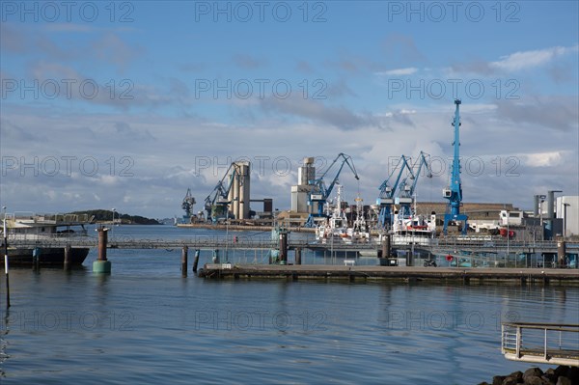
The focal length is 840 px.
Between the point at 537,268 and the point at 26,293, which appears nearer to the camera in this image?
the point at 26,293

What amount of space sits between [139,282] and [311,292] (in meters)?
15.9

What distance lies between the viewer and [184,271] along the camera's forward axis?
243ft

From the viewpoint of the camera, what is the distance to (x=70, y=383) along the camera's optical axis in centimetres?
3031

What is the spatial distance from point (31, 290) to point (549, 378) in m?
42.8

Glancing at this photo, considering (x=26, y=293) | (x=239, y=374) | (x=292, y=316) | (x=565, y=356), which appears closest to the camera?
(x=565, y=356)

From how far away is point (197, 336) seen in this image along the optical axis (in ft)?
135

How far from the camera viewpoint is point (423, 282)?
7169 centimetres

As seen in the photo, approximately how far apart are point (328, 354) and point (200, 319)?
39.3ft

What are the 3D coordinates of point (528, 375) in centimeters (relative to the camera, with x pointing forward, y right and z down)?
(2572, 730, 560)

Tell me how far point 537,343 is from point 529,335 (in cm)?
252

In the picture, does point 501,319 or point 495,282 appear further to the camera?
point 495,282

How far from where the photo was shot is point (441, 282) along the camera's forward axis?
71438 millimetres

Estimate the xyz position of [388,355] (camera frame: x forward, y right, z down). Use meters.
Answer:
(37.03, 4.35, 7.18)

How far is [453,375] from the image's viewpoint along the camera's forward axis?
3319 cm

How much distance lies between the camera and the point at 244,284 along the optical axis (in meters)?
67.6

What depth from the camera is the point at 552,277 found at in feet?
234

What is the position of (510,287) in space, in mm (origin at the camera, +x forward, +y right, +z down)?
(69312, 18164, 7790)

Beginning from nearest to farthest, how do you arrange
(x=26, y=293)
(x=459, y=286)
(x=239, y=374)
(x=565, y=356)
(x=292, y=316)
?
(x=565, y=356) < (x=239, y=374) < (x=292, y=316) < (x=26, y=293) < (x=459, y=286)

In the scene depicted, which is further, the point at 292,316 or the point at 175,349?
the point at 292,316

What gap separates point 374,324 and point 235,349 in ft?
37.8

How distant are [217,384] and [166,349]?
23.2ft

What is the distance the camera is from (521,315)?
168 feet
